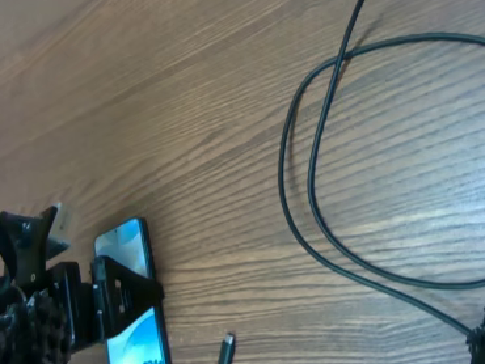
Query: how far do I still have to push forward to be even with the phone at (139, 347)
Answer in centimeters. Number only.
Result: 21.9
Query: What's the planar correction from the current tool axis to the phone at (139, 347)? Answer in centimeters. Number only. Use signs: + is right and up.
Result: [-13.1, -25.3]
